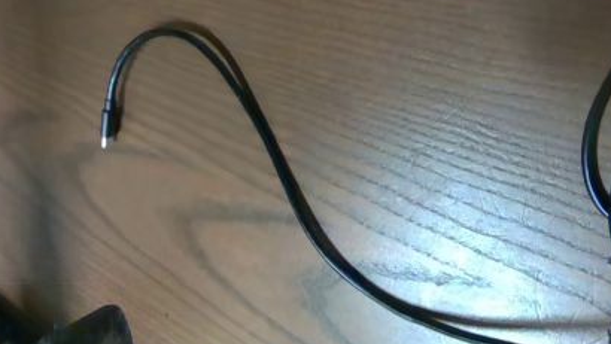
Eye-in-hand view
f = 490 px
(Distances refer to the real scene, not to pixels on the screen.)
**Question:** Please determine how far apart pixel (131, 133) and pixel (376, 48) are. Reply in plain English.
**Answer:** The segment joining pixel (131, 133) and pixel (376, 48) has a length of 6.9 inches.

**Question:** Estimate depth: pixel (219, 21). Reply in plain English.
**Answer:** Looking through the camera, pixel (219, 21) is about 10.0 inches away.

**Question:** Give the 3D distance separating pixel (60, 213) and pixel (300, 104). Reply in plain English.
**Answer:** The estimated distance from pixel (300, 104) to pixel (60, 213) is 9.3 inches.

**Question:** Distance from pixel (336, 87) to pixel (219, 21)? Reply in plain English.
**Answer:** The distance from pixel (219, 21) to pixel (336, 87) is 3.0 inches.

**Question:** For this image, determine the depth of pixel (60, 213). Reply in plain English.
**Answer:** Pixel (60, 213) lies at roughly 14.9 inches from the camera.

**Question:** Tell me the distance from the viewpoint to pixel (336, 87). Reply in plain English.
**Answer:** In camera coordinates, pixel (336, 87) has a depth of 8.7 inches.

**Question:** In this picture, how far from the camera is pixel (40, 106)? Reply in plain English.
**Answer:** Pixel (40, 106) lies at roughly 14.3 inches from the camera.

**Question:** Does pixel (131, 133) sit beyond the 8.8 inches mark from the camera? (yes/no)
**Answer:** Yes.

